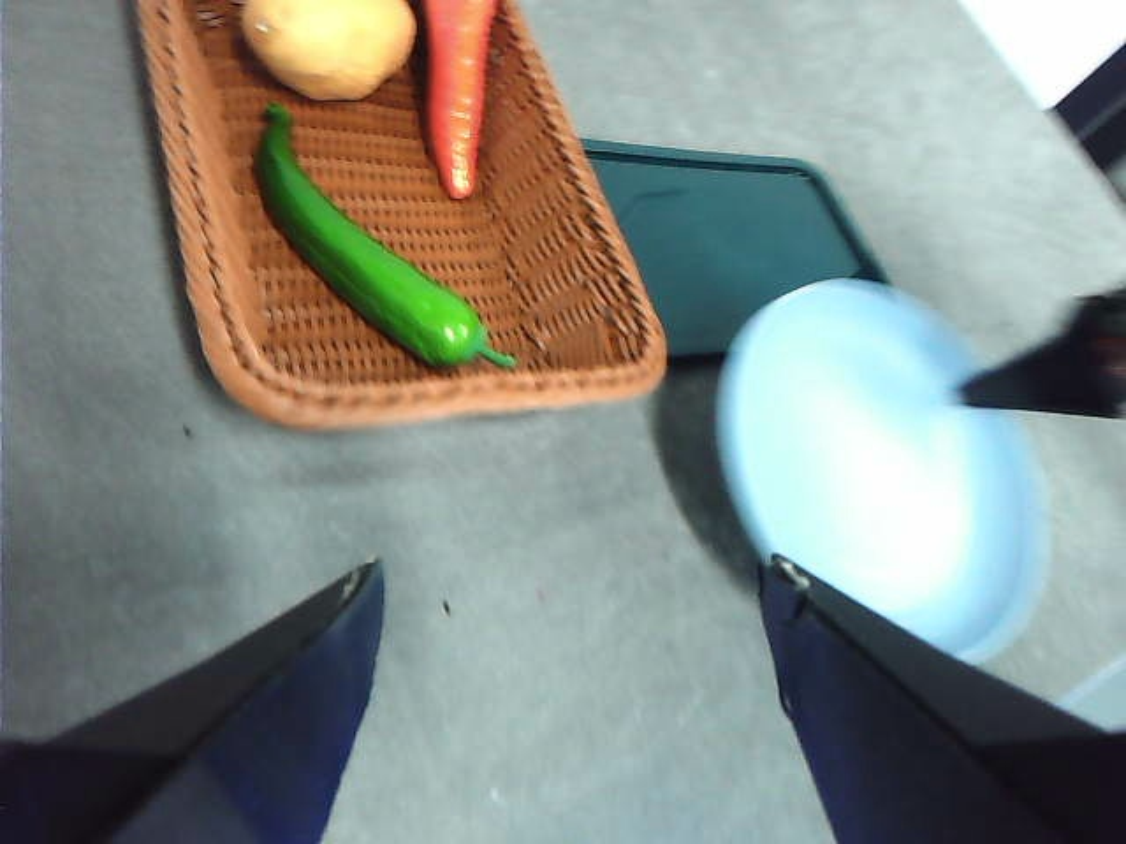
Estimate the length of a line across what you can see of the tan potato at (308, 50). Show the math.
Actual size: about 7.7 cm
Edges: (252, 50), (410, 50)
Size in pixels = 410 - 252 = 158 px
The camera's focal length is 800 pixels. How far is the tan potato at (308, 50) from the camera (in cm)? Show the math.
Depth = focal length * actual size / size in pixels = 800 * 7.7 / 158 = 39.0 cm
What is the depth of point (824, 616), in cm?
10.6
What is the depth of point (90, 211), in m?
0.34
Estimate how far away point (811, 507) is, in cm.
41.5
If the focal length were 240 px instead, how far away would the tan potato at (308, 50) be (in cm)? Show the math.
Depth = focal length * actual size / size in pixels = 240 * 7.7 / 158 = 11.7 cm
